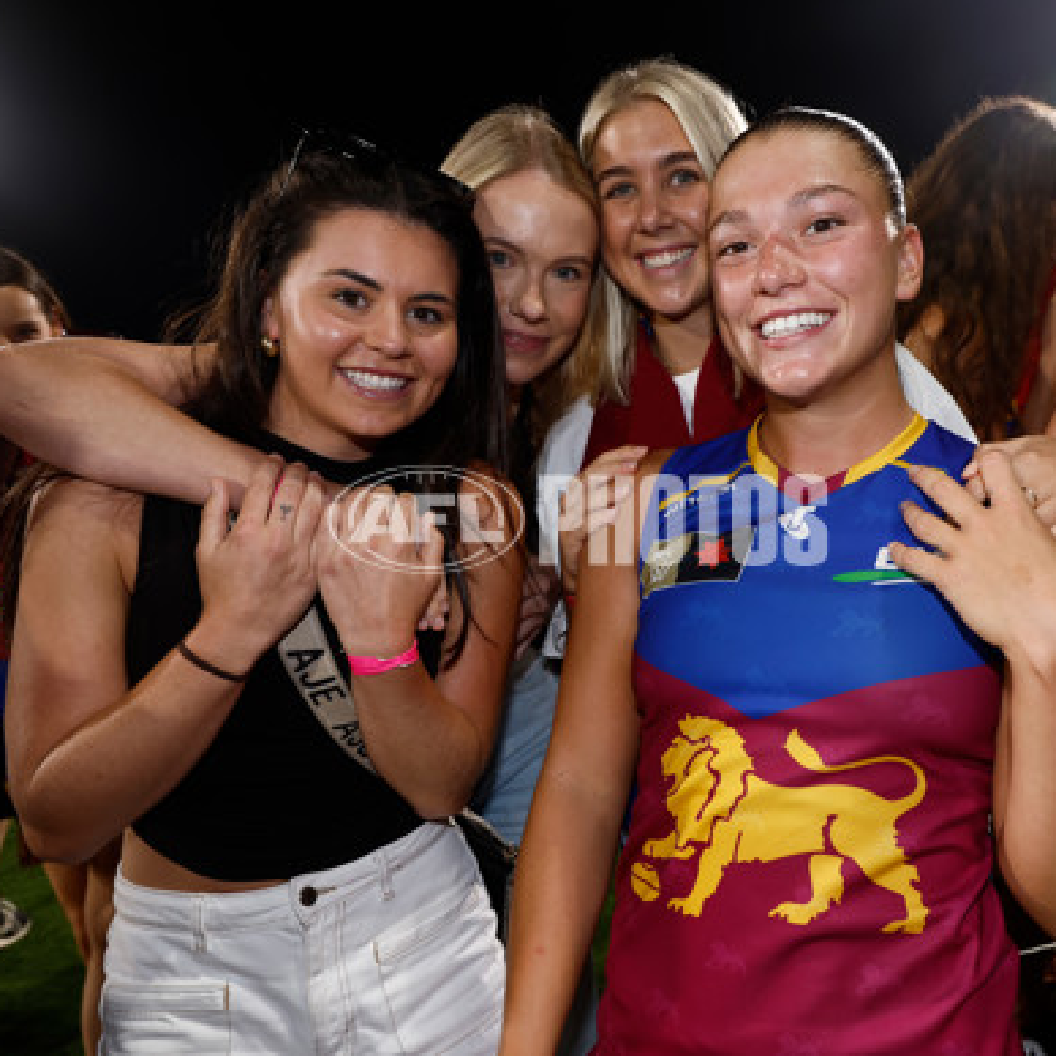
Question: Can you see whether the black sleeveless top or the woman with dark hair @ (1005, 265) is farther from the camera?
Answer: The woman with dark hair

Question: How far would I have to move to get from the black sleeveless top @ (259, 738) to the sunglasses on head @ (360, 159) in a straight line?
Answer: 484 mm

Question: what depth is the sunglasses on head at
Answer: 943 mm

